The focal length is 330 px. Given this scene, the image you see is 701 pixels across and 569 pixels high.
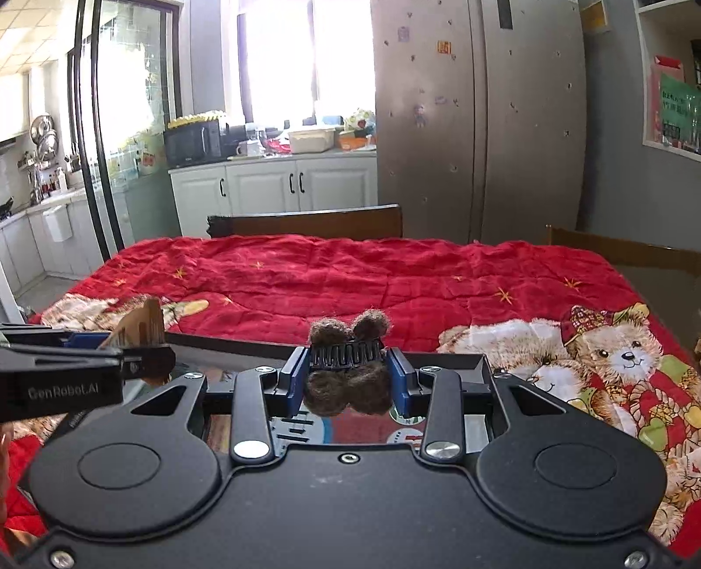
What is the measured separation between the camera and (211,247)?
0.546 m

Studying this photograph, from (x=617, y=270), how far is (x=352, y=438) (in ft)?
1.613

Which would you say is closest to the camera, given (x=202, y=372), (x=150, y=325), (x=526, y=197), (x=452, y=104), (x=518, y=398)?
(x=518, y=398)

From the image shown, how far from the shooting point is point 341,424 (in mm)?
223

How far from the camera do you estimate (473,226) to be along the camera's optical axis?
1.295 meters

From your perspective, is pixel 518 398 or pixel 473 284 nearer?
pixel 518 398

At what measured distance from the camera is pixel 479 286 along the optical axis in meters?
0.392

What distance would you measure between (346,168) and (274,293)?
1371 mm

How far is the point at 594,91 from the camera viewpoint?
0.936 meters

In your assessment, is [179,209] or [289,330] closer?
[289,330]

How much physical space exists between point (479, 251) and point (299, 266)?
0.274 metres

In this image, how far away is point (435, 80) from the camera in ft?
3.493

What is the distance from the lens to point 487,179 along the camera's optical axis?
1199 millimetres

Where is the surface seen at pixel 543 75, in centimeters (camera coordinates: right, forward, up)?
(78.0, 94.9, 80.0)

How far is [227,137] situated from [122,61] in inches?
38.19

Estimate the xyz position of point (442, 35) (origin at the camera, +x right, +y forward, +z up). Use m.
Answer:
(0.360, 0.969, 0.926)

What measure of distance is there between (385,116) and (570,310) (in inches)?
42.71

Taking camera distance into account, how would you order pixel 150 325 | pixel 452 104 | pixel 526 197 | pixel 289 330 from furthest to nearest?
pixel 526 197 > pixel 452 104 > pixel 289 330 > pixel 150 325

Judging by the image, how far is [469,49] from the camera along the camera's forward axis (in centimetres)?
97.4

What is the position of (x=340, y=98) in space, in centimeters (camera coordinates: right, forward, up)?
(-5.3, 189.0, 114.7)

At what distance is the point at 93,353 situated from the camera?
0.358ft

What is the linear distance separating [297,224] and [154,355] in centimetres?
58.3

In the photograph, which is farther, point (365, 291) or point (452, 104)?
point (452, 104)
